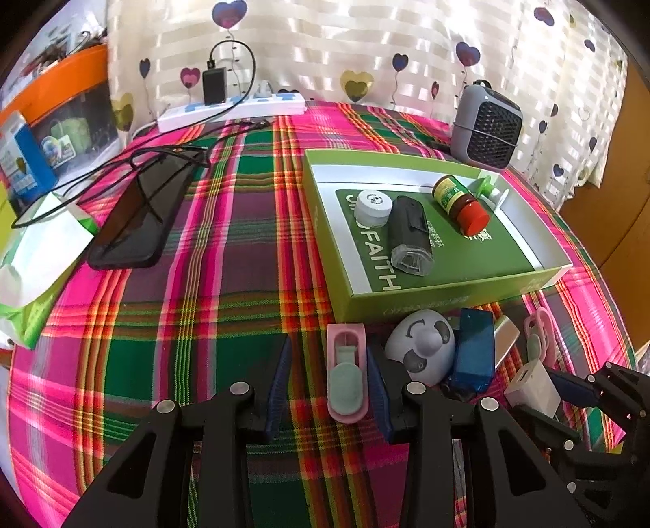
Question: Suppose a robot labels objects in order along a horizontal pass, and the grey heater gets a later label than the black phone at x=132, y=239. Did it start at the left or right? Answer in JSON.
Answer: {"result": "left"}

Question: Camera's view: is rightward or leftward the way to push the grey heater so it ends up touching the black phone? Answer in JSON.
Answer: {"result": "leftward"}

